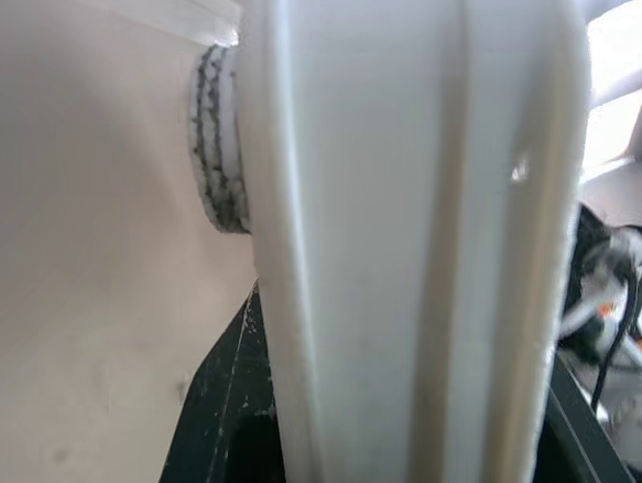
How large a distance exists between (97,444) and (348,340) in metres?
0.11

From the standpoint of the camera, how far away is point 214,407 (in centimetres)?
6.1

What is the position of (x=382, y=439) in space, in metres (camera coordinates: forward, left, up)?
(0.058, -0.008, -0.027)

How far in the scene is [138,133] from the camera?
0.20 m

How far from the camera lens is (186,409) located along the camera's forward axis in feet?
0.20

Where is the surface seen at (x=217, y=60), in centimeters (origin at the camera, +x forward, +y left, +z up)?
(6.1, 1.4, 2.5)

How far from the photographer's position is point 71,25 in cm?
18.0

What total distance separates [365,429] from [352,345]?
12mm

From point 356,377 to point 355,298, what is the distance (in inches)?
0.41

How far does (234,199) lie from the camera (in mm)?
62

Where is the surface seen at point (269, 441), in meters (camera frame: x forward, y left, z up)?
(0.060, 0.007, -0.028)

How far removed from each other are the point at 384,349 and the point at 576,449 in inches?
1.23

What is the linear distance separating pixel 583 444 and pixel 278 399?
43 millimetres

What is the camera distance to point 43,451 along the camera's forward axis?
11.5 cm

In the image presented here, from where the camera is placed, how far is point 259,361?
65mm

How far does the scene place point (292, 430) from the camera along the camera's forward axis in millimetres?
57

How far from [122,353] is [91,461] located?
0.114 feet

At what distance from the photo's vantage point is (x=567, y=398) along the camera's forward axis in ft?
0.21
